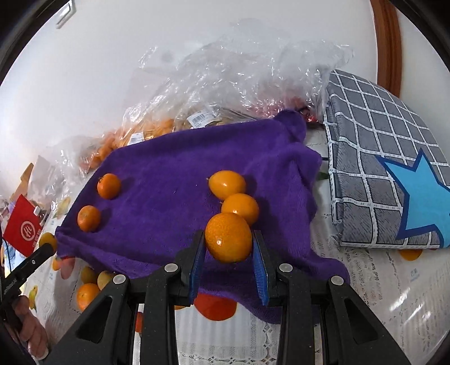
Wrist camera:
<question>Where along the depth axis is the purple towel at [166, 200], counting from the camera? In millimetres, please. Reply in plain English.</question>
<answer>The purple towel at [166, 200] sits 206 millimetres from the camera.</answer>
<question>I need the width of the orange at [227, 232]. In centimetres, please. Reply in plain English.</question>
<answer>The real width of the orange at [227, 232] is roughly 2.9 centimetres.</answer>
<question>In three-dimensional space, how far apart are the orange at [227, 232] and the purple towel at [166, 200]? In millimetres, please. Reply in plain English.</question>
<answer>Between the orange at [227, 232] and the purple towel at [166, 200], the distance is 128 millimetres.</answer>
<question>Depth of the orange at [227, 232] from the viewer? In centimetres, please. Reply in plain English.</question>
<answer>Measured from the camera, the orange at [227, 232] is 10.3 centimetres away.</answer>
